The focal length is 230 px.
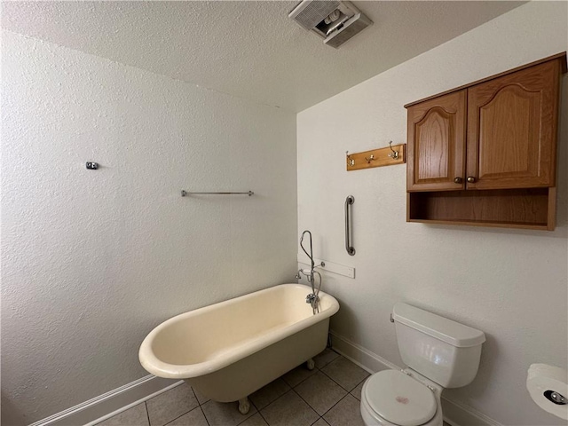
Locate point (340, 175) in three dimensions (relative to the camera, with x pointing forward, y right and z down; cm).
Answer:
(207, 52, -35)

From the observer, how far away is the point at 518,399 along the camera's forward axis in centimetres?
123

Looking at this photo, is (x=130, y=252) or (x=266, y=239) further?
(x=266, y=239)

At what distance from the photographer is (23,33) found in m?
1.27

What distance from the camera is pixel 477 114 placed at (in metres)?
1.17

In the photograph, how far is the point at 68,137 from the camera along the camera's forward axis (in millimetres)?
1424

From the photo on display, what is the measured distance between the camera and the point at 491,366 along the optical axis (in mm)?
1306

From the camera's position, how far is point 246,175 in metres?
2.17

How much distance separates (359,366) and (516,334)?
1176mm

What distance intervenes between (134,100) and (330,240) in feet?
6.39

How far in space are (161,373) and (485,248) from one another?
6.30 ft

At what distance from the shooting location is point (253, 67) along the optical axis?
163 centimetres

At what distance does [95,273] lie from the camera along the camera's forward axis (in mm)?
1515

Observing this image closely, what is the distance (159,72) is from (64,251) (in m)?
1.39

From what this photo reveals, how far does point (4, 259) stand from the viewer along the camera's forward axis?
1.28 meters

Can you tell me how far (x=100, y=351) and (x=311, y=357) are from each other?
1.52m

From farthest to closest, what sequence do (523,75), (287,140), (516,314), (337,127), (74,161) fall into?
1. (287,140)
2. (337,127)
3. (74,161)
4. (516,314)
5. (523,75)

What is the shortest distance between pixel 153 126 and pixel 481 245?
7.65 ft

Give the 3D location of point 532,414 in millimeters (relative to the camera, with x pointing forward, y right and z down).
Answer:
(1191, 1313, 1061)

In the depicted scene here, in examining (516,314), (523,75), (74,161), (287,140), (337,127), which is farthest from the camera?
(287,140)

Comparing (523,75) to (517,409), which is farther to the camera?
(517,409)

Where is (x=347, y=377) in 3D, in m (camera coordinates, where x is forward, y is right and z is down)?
(1.85, 0.52, 1.35)

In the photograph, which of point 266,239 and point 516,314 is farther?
point 266,239
